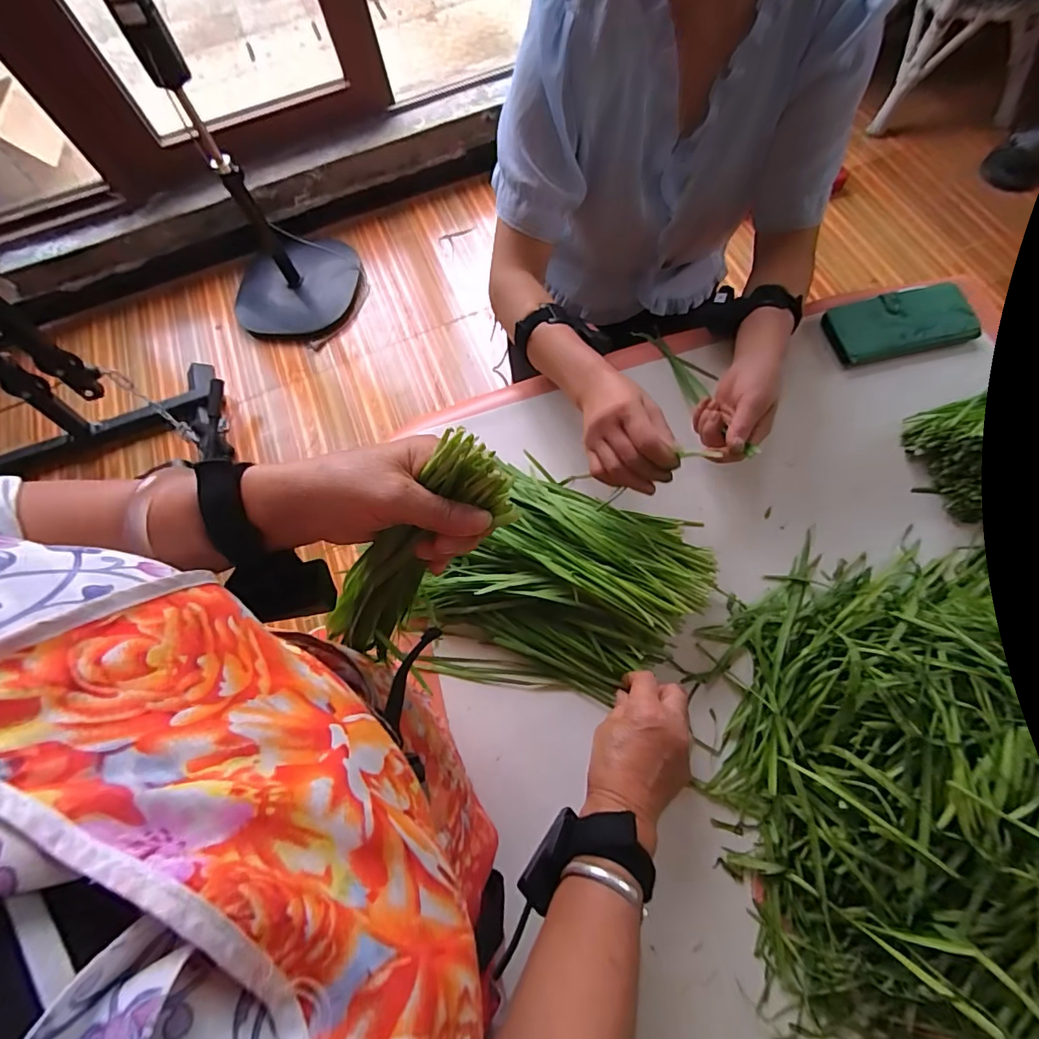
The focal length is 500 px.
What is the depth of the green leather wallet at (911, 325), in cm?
60.8
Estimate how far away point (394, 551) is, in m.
0.308
